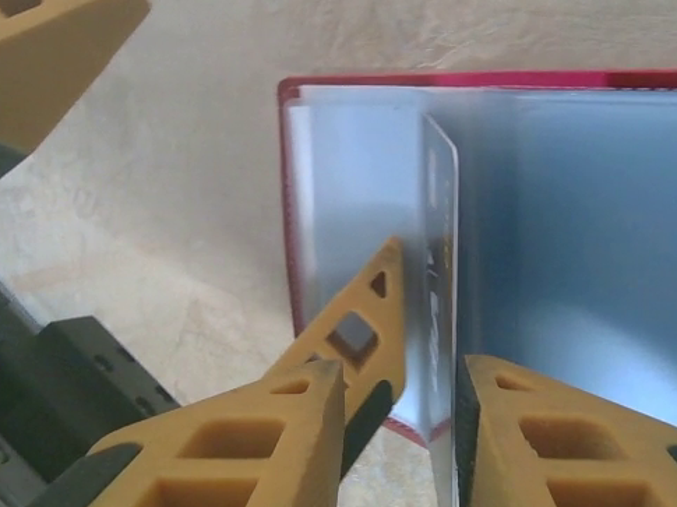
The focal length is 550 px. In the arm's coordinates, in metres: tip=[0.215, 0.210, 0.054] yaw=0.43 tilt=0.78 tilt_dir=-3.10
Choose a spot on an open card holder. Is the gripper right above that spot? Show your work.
Open card holder: at (627, 273)
Going straight down, the gripper lands at: (519, 313)
Offset right in the picture ≈ 0.023 m
Offset up in the picture ≈ 0.016 m
Picture right, in the arm's axes = (cos(yaw), sin(yaw)) = (cos(0.43), sin(0.43)) = (0.909, 0.417)
Picture up, in the arm's axes = (-sin(yaw), cos(yaw)) = (-0.417, 0.909)
Move = offset right * picture right + offset up * picture up = 0.023 * (0.909, 0.417) + 0.016 * (-0.417, 0.909) = (0.014, 0.024) m
Goal = tip + move = (0.215, 0.210) + (0.014, 0.024) = (0.229, 0.234) m
Length of the move = sqrt(0.014^2 + 0.024^2) = 0.028 m
Lined up (within 0.02 m)? 0.028 >= 0.02, so no
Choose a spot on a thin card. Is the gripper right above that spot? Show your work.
Thin card: at (441, 215)
Going straight down, the gripper lands at: (519, 313)
Offset right in the picture ≈ -0.017 m
Offset up in the picture ≈ 0.020 m
Picture right, in the arm's axes = (cos(yaw), sin(yaw)) = (cos(0.43), sin(0.43)) = (0.909, 0.417)
Picture up, in the arm's axes = (-sin(yaw), cos(yaw)) = (-0.417, 0.909)
Move = offset right * picture right + offset up * picture up = -0.017 * (0.909, 0.417) + 0.020 * (-0.417, 0.909) = (-0.024, 0.011) m
Goal = tip + move = (0.215, 0.210) + (-0.024, 0.011) = (0.191, 0.221) m
Length of the move = sqrt((-0.024)^2 + 0.011^2) = 0.026 m
Lined up (within 0.02 m)? 0.026 >= 0.02, so no
